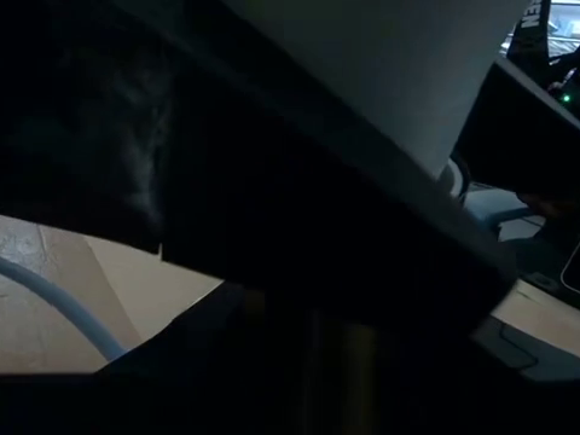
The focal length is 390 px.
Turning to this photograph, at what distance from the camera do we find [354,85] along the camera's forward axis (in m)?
0.048

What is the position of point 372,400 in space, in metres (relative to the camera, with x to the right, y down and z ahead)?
(0.015, 0.034, 0.071)

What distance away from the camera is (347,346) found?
68 millimetres

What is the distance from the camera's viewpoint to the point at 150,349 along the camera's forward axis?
0.064 meters

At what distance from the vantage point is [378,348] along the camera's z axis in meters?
0.069

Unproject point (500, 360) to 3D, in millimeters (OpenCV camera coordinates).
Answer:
(33, 23, 61)

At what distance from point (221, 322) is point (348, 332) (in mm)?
24

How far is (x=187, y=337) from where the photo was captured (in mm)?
68

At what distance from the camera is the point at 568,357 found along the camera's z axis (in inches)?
2.46

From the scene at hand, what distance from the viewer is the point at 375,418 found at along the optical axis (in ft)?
0.237

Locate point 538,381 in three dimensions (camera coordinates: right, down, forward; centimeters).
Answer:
(3.4, 2.3, 5.3)

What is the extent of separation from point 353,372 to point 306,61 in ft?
0.173

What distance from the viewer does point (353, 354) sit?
6.9 cm

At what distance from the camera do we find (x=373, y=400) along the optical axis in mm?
71
